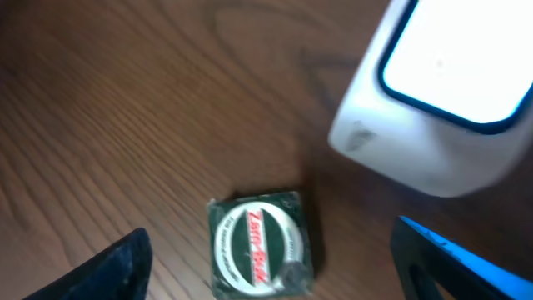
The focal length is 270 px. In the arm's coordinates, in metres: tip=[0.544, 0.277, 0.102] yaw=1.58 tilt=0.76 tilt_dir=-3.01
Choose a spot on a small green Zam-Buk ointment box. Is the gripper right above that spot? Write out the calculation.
Small green Zam-Buk ointment box: pixel (261, 267)
Where the gripper would land: (278, 244)
Offset right in the image ~ -0.011 m
Offset up in the image ~ -0.013 m
Image right, in the arm's axes = (cos(yaw), sin(yaw)) = (cos(1.58), sin(1.58)) = (-0.009, 1.000)
Image up, in the arm's axes = (-sin(yaw), cos(yaw)) = (-1.000, -0.009)
Move = offset right * image right + offset up * image up = -0.011 * (-0.009, 1.000) + (-0.013) * (-1.000, -0.009) = (0.013, -0.011) m
Target = tip + move = (0.544, 0.277) + (0.013, -0.011) = (0.557, 0.266) m
Length of the move = sqrt(0.013**2 + (-0.011)**2) = 0.017 m
Lined up (within 0.02 m)? 0.017 < 0.02, so yes
